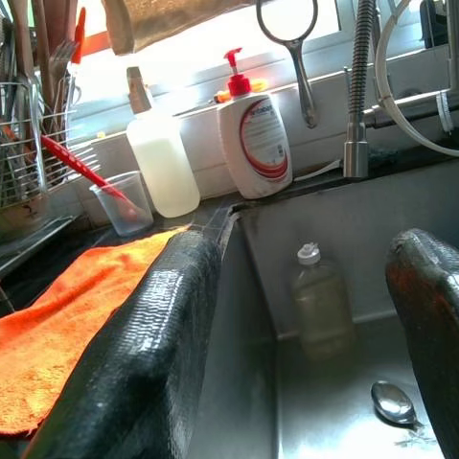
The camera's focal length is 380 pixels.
Question: Please work out how wide the spoon is. In centimeters, please.
Answer: For the spoon, the width is 4.1 centimeters.

Question: Can u tell how long the spoon is
In centimeters, please.
Answer: The longest side of the spoon is approximately 6.0 centimeters.

Question: From this vantage point, how far off is the spoon in centimeters?
Answer: The camera's distance to the spoon comes out to 43.9 centimeters.

